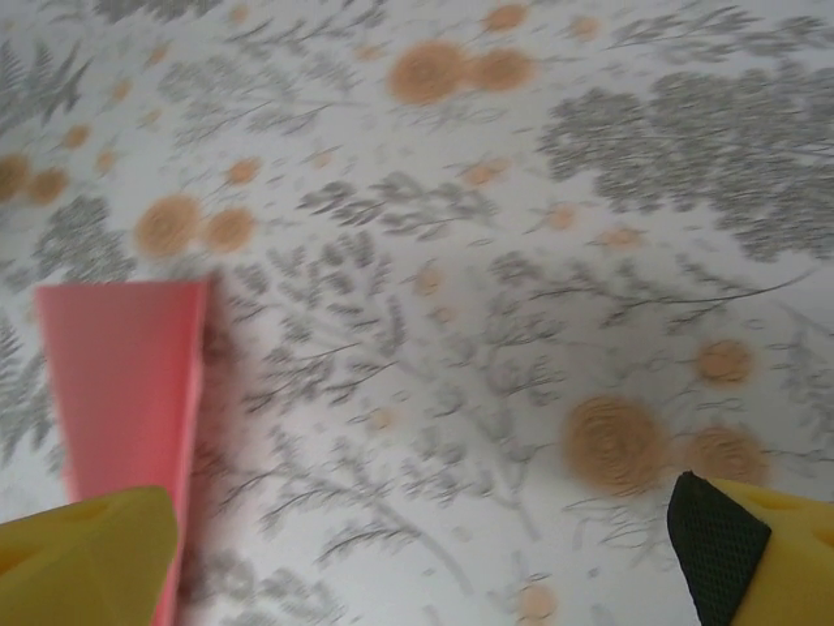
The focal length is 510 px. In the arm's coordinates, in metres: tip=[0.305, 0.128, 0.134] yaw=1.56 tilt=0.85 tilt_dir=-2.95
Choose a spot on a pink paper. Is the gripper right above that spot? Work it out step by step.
Pink paper: at (120, 339)
Going straight down, the gripper lands at: (491, 513)
Gap right in the picture ≈ -0.152 m
Gap up in the picture ≈ 0.072 m
Picture right, in the arm's axes = (cos(yaw), sin(yaw)) = (cos(1.56), sin(1.56)) = (0.011, 1.000)
Picture up, in the arm's axes = (-sin(yaw), cos(yaw)) = (-1.000, 0.011)
Move = gap right · picture right + gap up · picture up = -0.152 · (0.011, 1.000) + 0.072 · (-1.000, 0.011) = (-0.074, -0.151) m
New position = tip + move = (0.305, 0.128) + (-0.074, -0.151) = (0.231, -0.023) m
Length of the move = √((-0.074)² + (-0.151)²) = 0.168 m
Lined up (within 0.02 m)? 0.168 ≥ 0.02, so no
